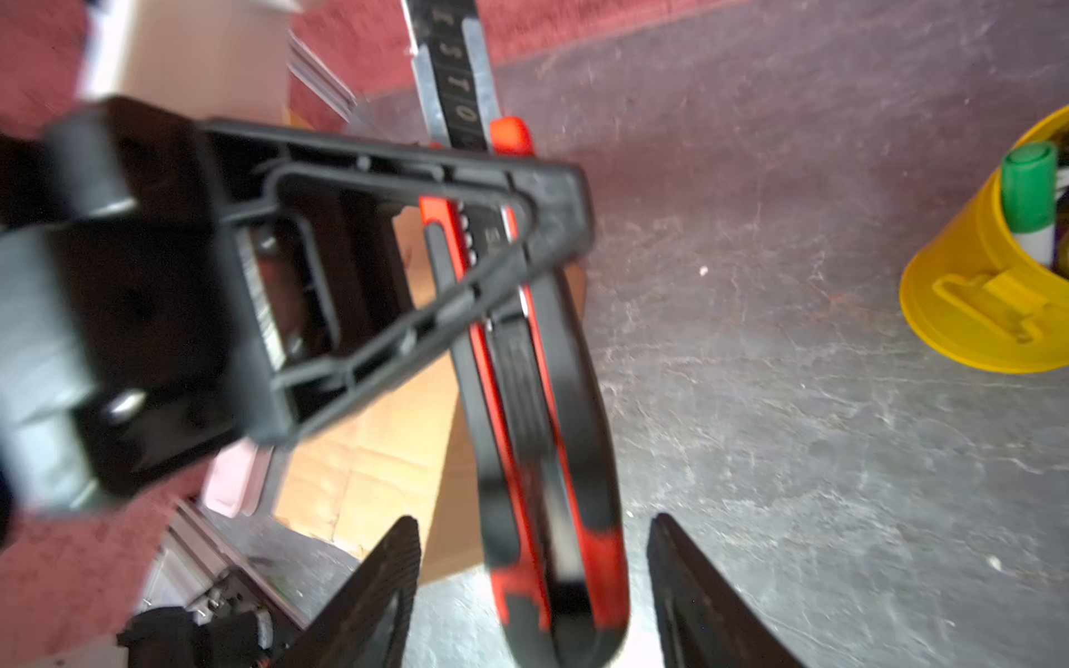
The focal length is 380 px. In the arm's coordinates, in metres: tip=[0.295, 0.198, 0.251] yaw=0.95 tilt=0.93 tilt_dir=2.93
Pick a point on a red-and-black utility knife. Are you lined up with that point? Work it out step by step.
Red-and-black utility knife: at (543, 451)
Going straight down, the gripper lands at: (530, 537)
Gap right in the image ≈ 0.008 m
Gap up in the image ≈ 0.019 m
Image right, in the arm's axes = (cos(yaw), sin(yaw)) = (cos(0.95), sin(0.95)) = (0.582, 0.813)
Image up, in the arm's axes = (-sin(yaw), cos(yaw)) = (-0.813, 0.582)
Move = gap right × image right + gap up × image up = 0.008 × (0.582, 0.813) + 0.019 × (-0.813, 0.582) = (-0.011, 0.018) m
New position = tip + move = (0.295, 0.198) + (-0.011, 0.018) = (0.284, 0.216) m
Distance to move = √((-0.011)² + 0.018²) = 0.021 m
Lined up (within 0.02 m)? 0.021 ≥ 0.02, so no
